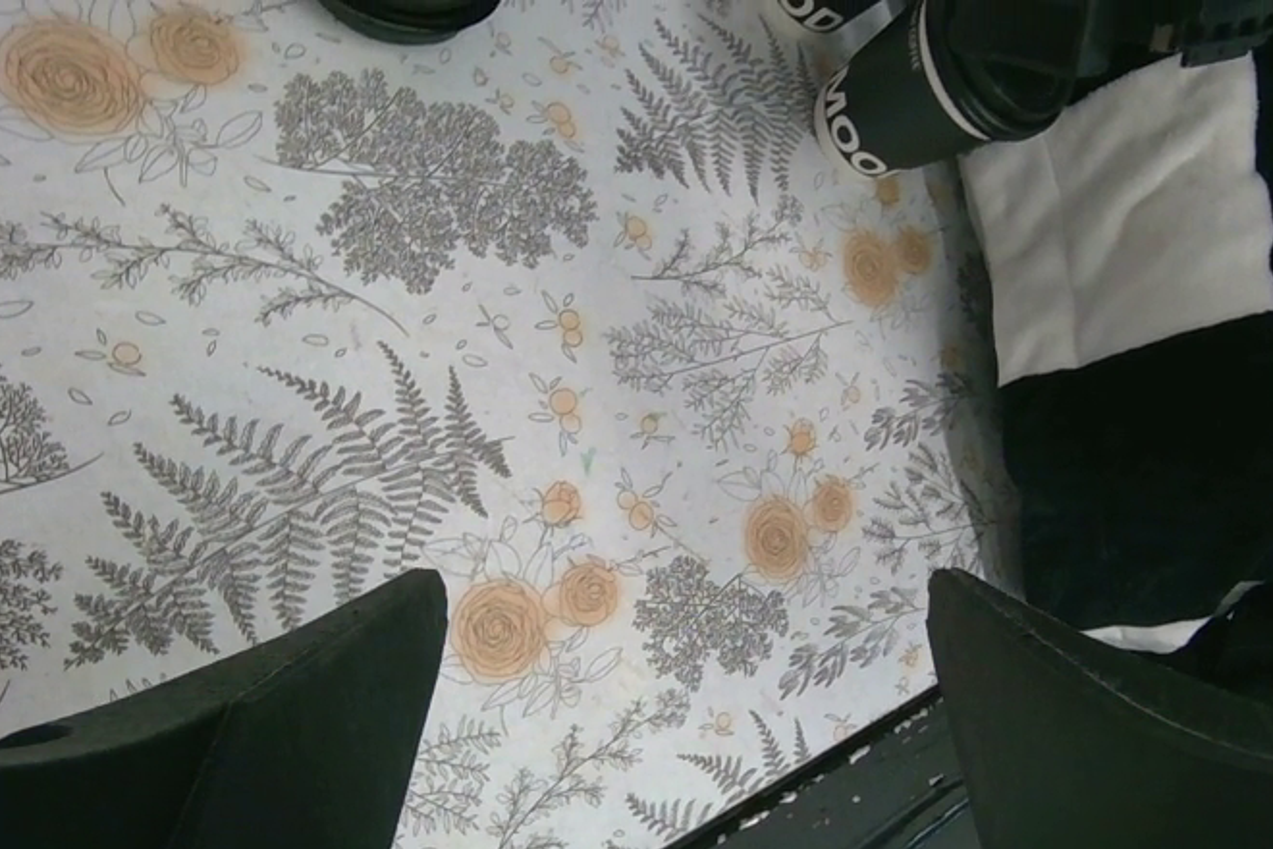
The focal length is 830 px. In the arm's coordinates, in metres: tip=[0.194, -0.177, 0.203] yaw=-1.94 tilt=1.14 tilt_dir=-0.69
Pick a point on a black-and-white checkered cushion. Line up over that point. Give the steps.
Black-and-white checkered cushion: pixel (1235, 313)
Going straight down, the gripper lands at: (401, 594)
Offset right in the picture ≈ 0.365 m
Offset up in the picture ≈ 0.143 m
Picture right, in the arm's axes = (cos(yaw), sin(yaw)) = (cos(-1.94), sin(-1.94)) = (-0.361, -0.933)
Picture up, in the arm's axes = (-sin(yaw), cos(yaw)) = (0.933, -0.361)
Move = offset right * picture right + offset up * picture up = 0.365 * (-0.361, -0.933) + 0.143 * (0.933, -0.361) = (0.002, -0.392) m
New position = tip + move = (0.194, -0.177) + (0.002, -0.392) = (0.196, -0.569) m
Distance to move = sqrt(0.002^2 + (-0.392)^2) = 0.392 m
Lined up before moving (within 0.02 m)? 0.392 >= 0.02, so no
